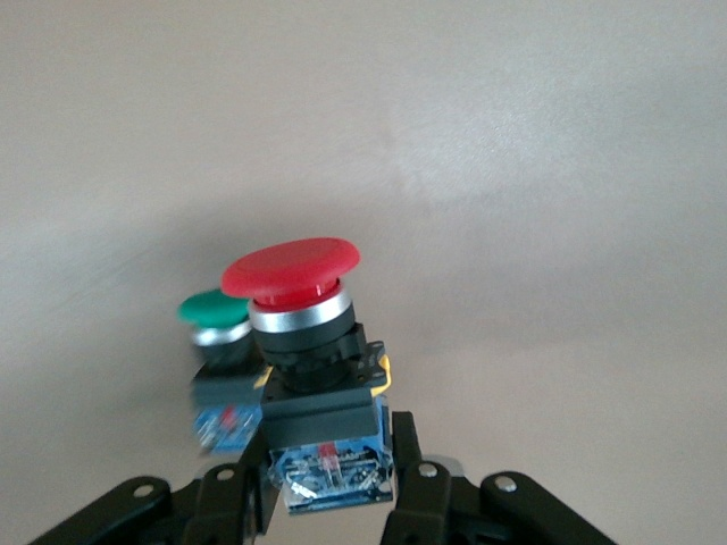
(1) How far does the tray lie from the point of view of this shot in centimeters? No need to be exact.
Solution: I can't tell, because I don't see any tray.
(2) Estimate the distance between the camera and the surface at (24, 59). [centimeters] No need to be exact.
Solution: 21 centimeters
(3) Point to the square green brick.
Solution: No square green brick in view, so I can't say.
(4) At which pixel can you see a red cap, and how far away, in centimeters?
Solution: (293, 269), 12 centimeters
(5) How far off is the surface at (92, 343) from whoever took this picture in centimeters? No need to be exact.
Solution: 24 centimeters
